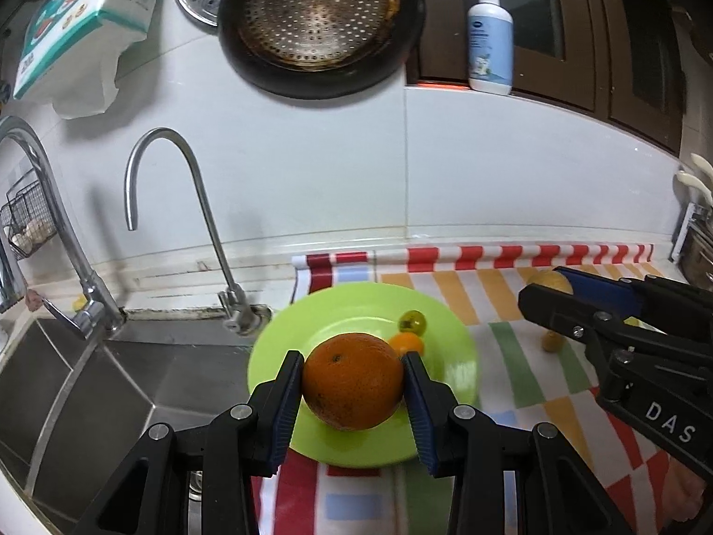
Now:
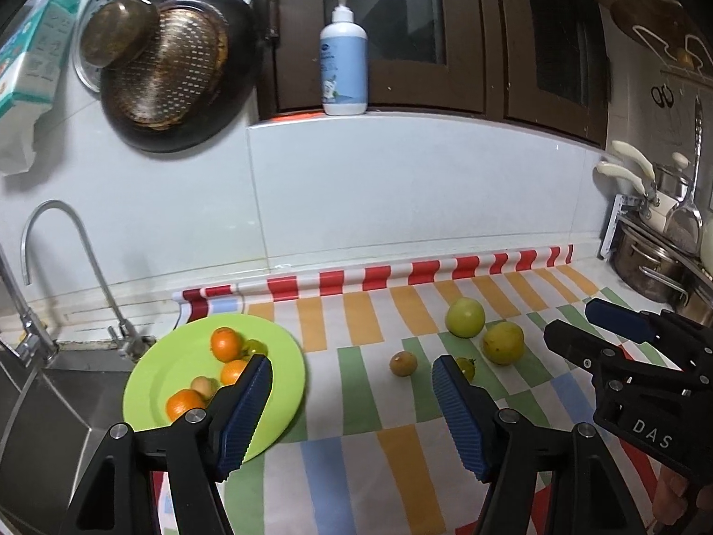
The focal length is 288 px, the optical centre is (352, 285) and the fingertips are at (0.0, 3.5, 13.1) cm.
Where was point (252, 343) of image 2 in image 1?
[414, 314]
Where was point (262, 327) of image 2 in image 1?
[414, 297]
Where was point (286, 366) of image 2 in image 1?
[452, 339]
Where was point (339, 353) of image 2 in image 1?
[492, 327]
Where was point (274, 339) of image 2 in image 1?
[430, 311]
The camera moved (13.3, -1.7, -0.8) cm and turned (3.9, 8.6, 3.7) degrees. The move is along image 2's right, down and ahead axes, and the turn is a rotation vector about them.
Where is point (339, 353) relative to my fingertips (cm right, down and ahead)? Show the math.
Same point in image 1: (492, 327)
Lens distortion: too large to triangulate
Estimated depth ≈ 32.6 cm
Right of the camera ≈ -1.5 cm
Down from the camera ≈ 7.9 cm
Offset = (right, down, depth) − fingertips = (-1.5, 7.9, 32.6) − (0.0, 3.5, 13.1) = (-1.5, 4.4, 19.5) cm
Between the fingers? no
